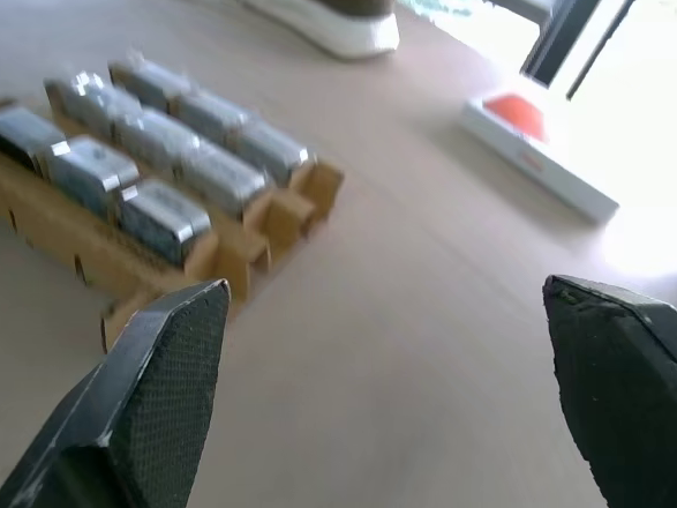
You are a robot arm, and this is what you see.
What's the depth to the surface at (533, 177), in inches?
16.5

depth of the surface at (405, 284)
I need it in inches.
11.5

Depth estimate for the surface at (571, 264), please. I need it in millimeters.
352

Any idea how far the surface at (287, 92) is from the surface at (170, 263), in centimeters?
26.2

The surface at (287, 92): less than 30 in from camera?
Yes.

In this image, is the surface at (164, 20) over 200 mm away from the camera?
Yes.

